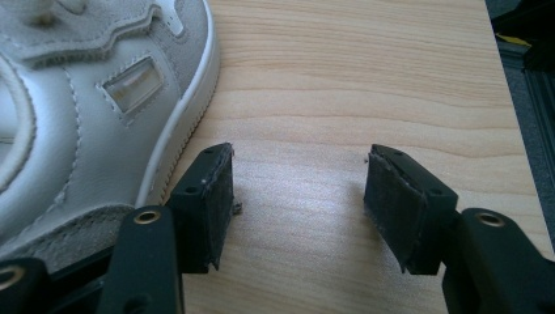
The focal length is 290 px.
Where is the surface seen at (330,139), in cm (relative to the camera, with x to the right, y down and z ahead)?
(2.3, -0.7, 12.2)

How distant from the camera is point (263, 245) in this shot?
0.100 metres

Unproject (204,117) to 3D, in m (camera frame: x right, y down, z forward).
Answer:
(-0.032, -0.018, 0.127)

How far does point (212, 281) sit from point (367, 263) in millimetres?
53

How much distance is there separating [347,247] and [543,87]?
0.923 meters

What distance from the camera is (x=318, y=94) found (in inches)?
5.28

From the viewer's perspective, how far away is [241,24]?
15.9cm

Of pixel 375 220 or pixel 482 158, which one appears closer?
pixel 375 220

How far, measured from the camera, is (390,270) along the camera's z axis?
0.316ft

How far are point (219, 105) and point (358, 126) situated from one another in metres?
0.063

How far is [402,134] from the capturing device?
0.124 metres

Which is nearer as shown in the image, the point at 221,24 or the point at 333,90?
the point at 333,90

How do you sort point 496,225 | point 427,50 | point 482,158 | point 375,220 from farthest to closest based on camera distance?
1. point 427,50
2. point 482,158
3. point 375,220
4. point 496,225

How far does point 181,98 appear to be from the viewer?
0.337ft

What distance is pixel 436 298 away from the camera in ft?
0.302

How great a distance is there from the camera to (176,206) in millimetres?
63

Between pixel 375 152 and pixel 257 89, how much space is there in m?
0.068
